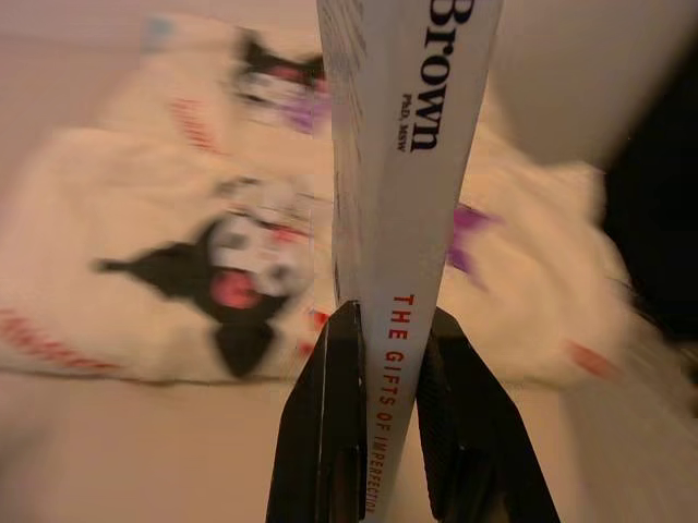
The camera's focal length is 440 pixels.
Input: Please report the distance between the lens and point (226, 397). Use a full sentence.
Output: Point (226, 397) has a depth from the camera of 46.6 centimeters.
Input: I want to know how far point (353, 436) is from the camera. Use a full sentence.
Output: The range from the camera to point (353, 436) is 6.5 centimeters.
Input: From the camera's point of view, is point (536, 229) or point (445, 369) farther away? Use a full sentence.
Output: Between point (536, 229) and point (445, 369), the one that lies farther from the camera is point (536, 229).
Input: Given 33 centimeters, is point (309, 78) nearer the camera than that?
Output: nope
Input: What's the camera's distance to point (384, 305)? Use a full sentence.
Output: The distance from the camera to point (384, 305) is 7.5 centimeters.
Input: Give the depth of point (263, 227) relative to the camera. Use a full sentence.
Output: Relative to the camera, point (263, 227) sits at a depth of 50.2 centimeters.
